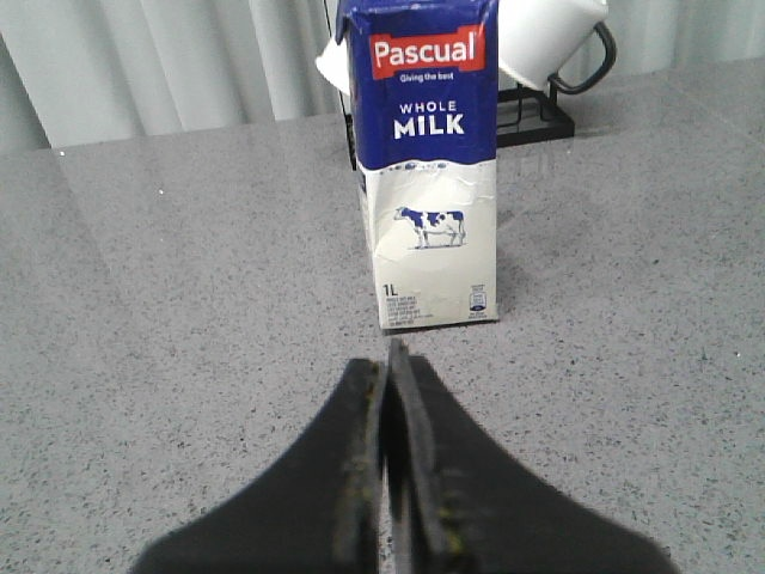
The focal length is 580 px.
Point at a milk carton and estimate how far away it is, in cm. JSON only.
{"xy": [423, 56], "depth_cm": 28.4}
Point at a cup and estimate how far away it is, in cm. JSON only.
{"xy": [540, 30], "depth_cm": 50.9}
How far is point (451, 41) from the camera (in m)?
0.28
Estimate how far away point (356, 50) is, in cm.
28.2
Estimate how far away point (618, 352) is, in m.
0.34
